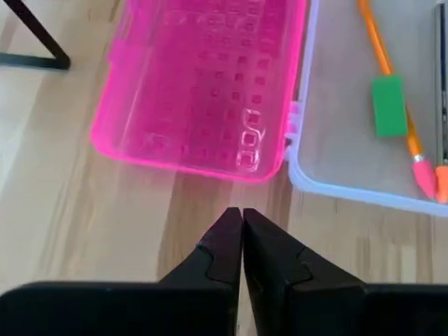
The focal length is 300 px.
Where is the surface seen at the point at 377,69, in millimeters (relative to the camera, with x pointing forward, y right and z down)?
(248, 125, -80)

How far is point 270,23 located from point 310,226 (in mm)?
176

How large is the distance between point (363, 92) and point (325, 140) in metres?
0.053

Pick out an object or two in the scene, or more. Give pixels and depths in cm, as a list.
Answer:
- orange pencil (415,142): 22.1 cm
- grey pencil (441,84): 23.7 cm

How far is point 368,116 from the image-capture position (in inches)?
9.30

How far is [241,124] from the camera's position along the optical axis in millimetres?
236

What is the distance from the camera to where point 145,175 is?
0.231 meters

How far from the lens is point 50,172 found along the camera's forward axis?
236 mm

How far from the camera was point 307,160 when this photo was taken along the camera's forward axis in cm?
22.8

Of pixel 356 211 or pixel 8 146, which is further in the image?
pixel 8 146

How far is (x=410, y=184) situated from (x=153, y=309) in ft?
0.765

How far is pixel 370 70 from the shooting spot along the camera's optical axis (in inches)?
9.75

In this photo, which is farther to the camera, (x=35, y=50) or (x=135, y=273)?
(x=35, y=50)

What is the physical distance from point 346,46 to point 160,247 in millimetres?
222

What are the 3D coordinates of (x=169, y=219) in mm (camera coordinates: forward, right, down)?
(221, -40, 37)

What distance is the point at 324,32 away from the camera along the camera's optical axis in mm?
260

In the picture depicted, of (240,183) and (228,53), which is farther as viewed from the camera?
(228,53)

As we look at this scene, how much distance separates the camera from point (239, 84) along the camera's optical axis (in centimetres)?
24.7
